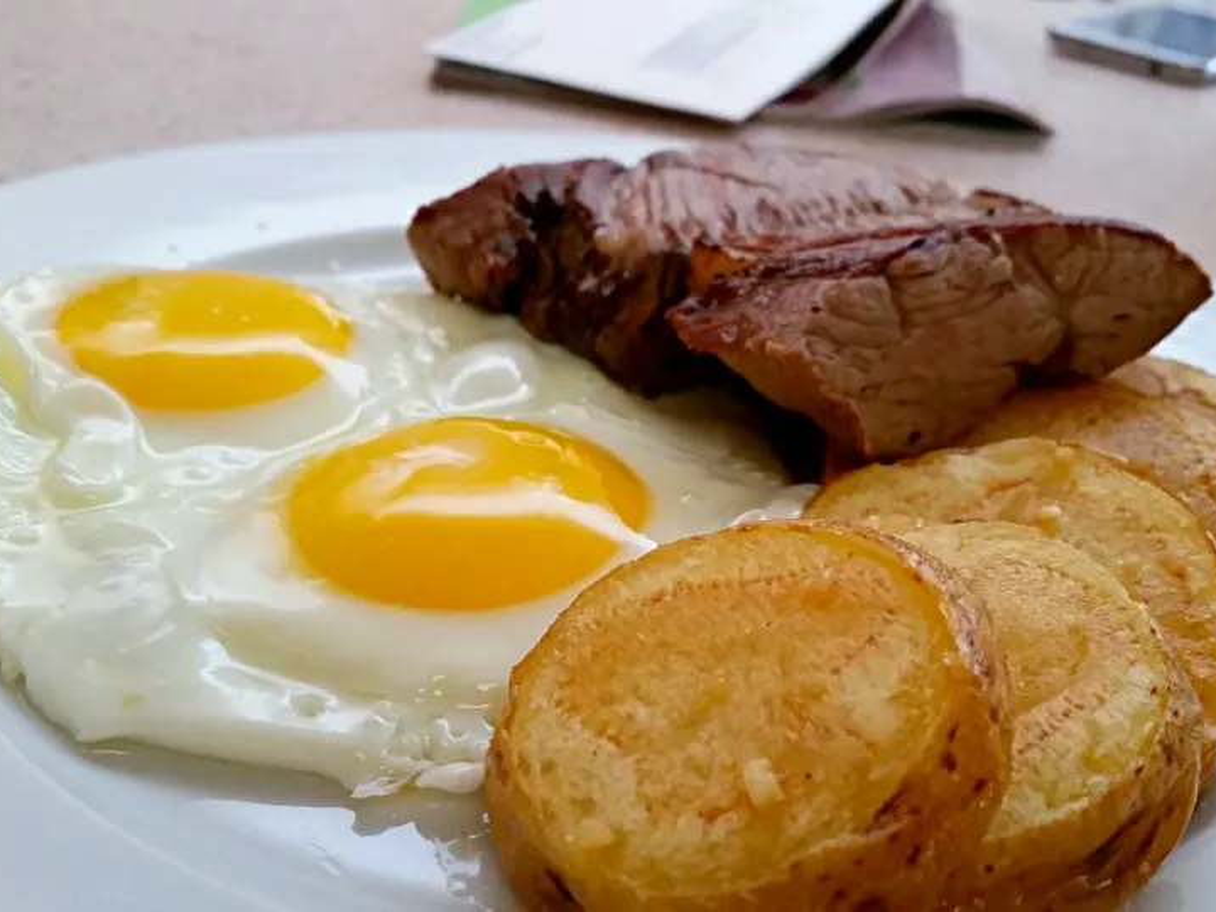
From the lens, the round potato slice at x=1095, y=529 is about 26.3 centimeters away.
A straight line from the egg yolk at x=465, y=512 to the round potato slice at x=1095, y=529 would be 7.6 centimeters long.
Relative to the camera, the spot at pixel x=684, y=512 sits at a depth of 28.9 centimeters.
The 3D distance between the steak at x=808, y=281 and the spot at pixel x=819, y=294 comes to 0.3 centimeters.
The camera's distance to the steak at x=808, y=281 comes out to 28.6 centimeters.
